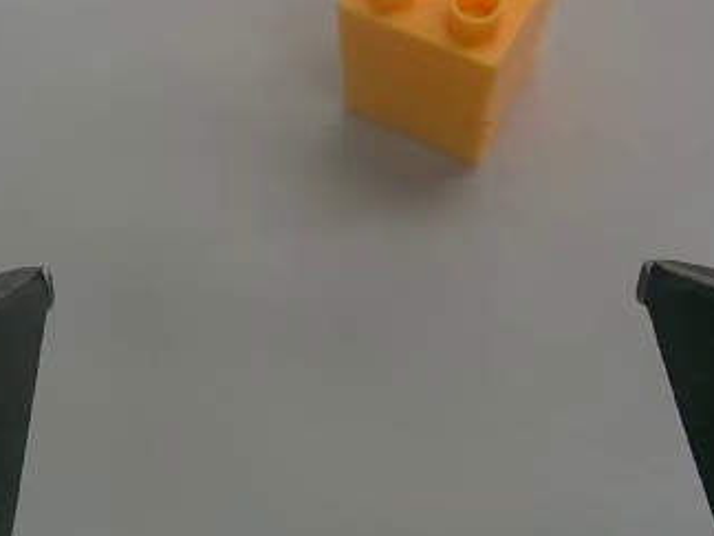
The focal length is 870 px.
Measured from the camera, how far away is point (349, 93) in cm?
17.8

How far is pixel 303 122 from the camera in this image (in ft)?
0.61

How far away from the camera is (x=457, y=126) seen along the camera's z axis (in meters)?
0.17

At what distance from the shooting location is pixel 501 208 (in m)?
0.17

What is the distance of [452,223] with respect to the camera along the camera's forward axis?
17.5 cm

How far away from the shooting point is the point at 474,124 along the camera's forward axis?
0.549 ft

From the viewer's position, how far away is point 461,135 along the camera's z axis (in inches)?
6.75

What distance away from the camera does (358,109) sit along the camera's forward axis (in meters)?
0.18
